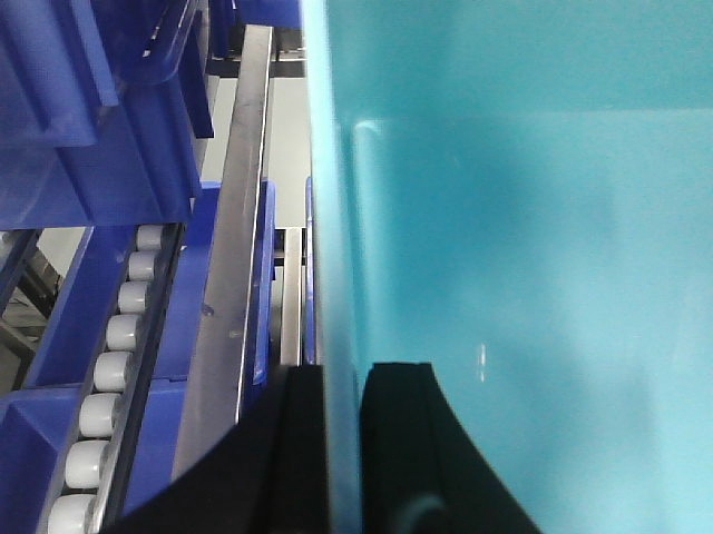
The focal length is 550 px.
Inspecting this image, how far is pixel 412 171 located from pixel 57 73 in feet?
0.704

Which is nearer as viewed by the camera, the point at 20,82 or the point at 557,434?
the point at 557,434

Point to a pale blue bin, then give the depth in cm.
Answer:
[535, 277], 20.1 cm

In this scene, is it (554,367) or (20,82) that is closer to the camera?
(554,367)

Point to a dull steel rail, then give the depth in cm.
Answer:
[230,277], 44.1 cm

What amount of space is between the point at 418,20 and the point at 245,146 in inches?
15.37

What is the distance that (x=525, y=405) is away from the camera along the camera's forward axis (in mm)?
198

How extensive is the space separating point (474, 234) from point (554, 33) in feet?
0.251

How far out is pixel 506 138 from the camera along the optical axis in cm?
22.3

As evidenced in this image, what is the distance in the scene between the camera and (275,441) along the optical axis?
0.083 meters

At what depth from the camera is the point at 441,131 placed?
0.744ft

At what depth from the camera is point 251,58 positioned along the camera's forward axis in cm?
65.6

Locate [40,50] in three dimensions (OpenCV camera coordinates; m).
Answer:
(-0.163, -0.104, 0.300)

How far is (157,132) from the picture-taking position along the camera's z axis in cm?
45.6

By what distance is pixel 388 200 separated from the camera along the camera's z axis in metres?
0.223

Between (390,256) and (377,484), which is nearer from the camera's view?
(377,484)

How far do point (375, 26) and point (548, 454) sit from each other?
0.526 feet

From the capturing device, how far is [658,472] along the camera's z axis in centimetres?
19.0

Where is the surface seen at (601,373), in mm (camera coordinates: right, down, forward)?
(93, 47, 198)
